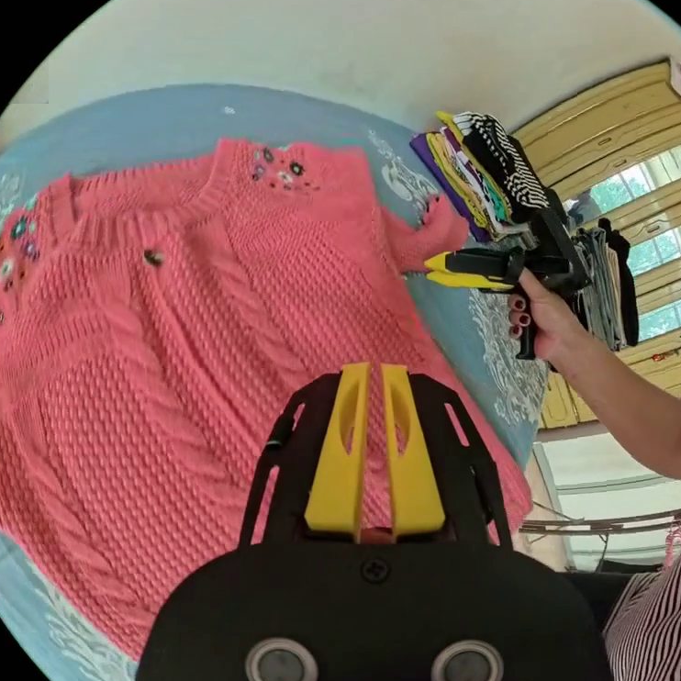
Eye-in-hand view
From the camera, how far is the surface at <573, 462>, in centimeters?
Estimated at 126.8 centimeters.
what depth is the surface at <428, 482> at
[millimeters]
That's 65 millimeters.
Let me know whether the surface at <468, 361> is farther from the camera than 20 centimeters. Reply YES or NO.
YES.
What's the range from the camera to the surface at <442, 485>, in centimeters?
6.3 centimeters, roughly.
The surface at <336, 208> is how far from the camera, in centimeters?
29.9 centimeters or so.
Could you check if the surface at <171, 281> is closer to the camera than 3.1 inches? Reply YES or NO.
NO.
